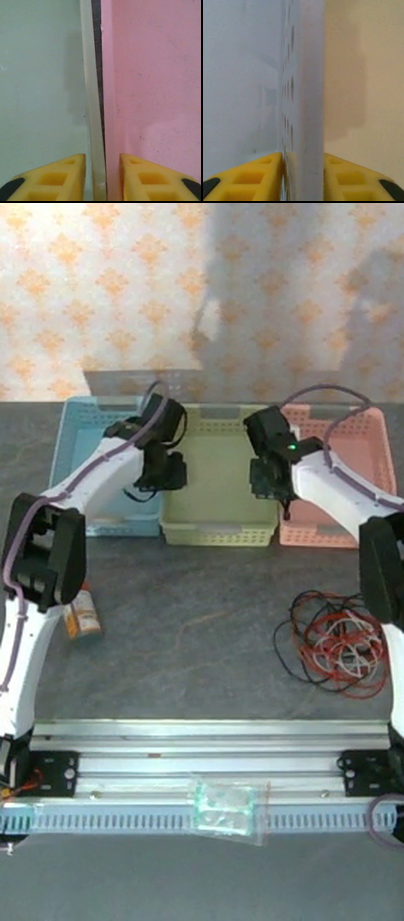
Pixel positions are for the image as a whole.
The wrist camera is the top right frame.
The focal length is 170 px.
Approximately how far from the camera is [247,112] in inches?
4.49

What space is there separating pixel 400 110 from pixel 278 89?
0.312ft

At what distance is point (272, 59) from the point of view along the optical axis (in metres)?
0.12

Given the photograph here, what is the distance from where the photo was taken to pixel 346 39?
0.397 ft

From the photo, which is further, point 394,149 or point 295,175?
point 394,149

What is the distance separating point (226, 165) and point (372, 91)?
118 mm

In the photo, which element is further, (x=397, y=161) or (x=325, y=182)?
(x=397, y=161)

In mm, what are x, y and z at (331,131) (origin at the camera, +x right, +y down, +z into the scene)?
(21, 23, 121)

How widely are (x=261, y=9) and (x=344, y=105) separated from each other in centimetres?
9.0

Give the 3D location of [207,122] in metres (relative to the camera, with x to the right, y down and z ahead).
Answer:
(-0.066, 0.015, 0.110)

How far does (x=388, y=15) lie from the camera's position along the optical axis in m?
0.12

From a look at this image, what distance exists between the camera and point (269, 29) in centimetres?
11.5

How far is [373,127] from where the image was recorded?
12.6 centimetres

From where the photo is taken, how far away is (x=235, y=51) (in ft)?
0.37

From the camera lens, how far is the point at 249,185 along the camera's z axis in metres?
0.06

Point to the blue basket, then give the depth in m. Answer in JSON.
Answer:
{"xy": [304, 84], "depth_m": 0.052}

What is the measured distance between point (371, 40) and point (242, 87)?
100 mm

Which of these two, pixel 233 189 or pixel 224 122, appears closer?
pixel 233 189
